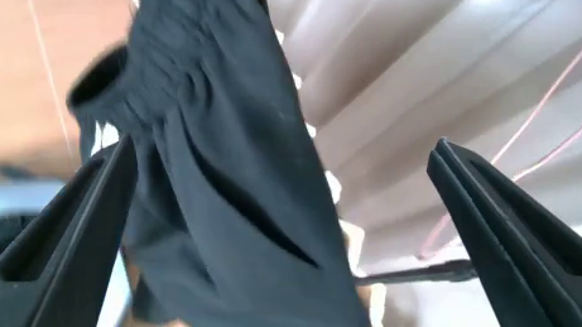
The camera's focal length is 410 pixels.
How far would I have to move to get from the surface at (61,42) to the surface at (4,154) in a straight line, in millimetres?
439 millimeters

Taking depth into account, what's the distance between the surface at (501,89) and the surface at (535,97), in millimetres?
76 millimeters

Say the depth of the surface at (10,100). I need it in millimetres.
1219 millimeters

